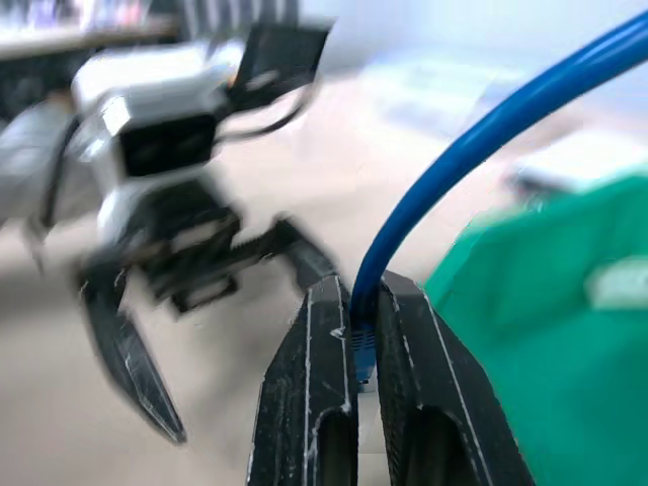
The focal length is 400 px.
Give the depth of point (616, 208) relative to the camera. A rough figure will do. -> 21 cm
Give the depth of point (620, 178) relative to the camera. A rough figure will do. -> 21 cm
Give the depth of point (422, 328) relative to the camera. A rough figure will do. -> 7 cm
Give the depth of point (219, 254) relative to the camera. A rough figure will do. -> 19 cm
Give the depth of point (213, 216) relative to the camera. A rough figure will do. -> 17 cm
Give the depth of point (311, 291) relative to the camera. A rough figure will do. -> 8 cm
